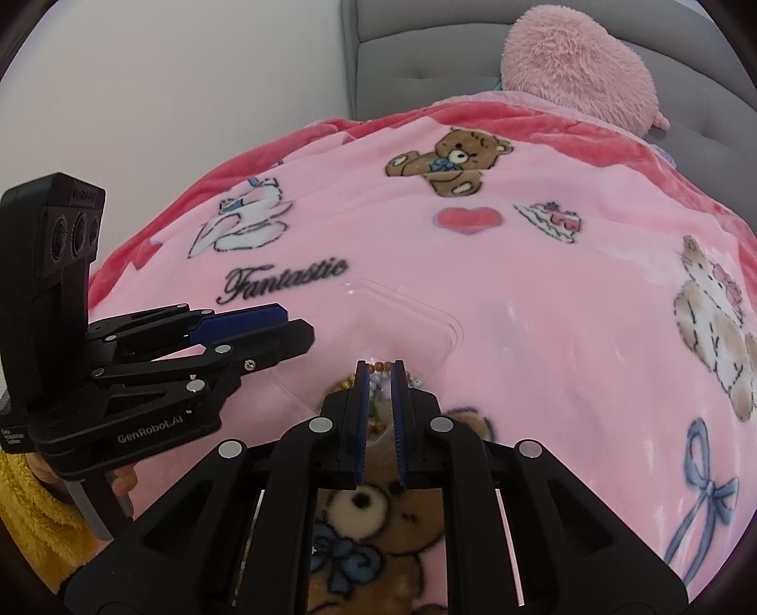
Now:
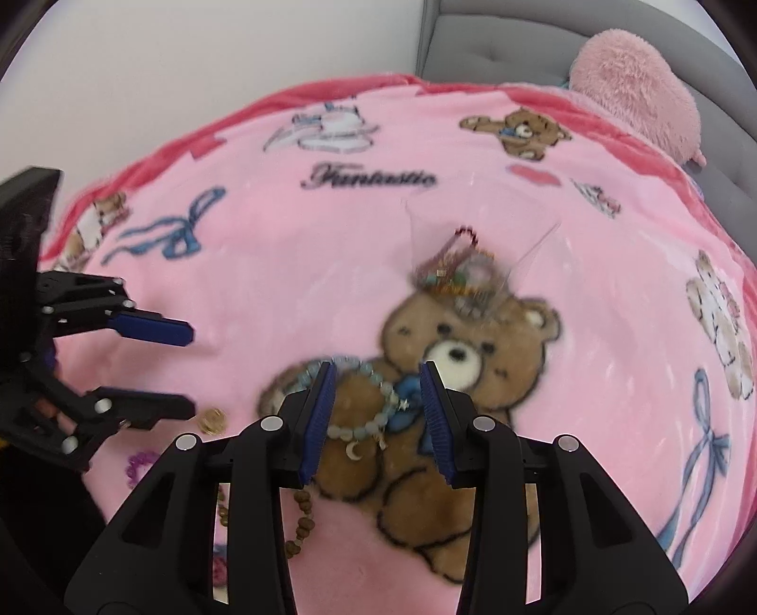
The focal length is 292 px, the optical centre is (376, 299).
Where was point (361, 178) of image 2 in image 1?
[270, 282]
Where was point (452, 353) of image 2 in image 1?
[356, 498]
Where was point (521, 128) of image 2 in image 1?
[454, 154]
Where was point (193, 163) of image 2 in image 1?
[135, 275]
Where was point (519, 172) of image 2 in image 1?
[448, 222]
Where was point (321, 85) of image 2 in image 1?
[247, 156]
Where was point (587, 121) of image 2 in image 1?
[529, 122]
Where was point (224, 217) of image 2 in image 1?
hidden
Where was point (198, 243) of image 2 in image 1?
hidden
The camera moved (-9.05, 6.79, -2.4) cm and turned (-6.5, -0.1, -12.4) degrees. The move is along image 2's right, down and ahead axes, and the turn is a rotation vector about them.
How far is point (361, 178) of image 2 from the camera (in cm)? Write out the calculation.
Same point in image 1: (270, 282)
Lens distortion: too large to triangulate
Depth by eye ≈ 33.4 cm
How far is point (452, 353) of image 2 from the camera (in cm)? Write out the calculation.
Same point in image 1: (356, 498)
Lens distortion: too large to triangulate
Depth by eye ≈ 19.3 cm
